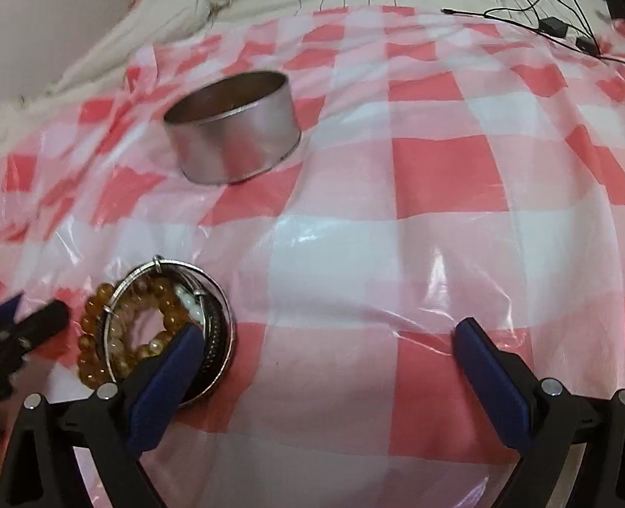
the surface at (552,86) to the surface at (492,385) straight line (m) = 0.24
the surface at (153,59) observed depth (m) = 0.38
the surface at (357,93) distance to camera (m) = 0.23
